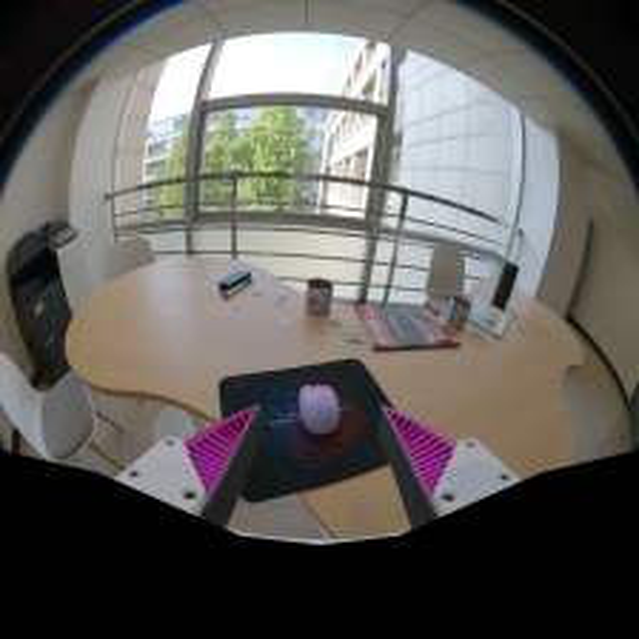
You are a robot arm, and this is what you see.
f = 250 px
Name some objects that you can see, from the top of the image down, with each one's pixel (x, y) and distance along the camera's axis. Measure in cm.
1. white chair: [121, 258]; 105.6 cm
2. black cylindrical bottle: [509, 272]; 82.3 cm
3. white chair: [446, 278]; 161.0 cm
4. patterned mug: [318, 292]; 64.7 cm
5. red magazine: [386, 326]; 66.7 cm
6. pink computer mouse: [318, 403]; 37.5 cm
7. white chair: [172, 420]; 108.5 cm
8. black mouse pad: [286, 460]; 32.5 cm

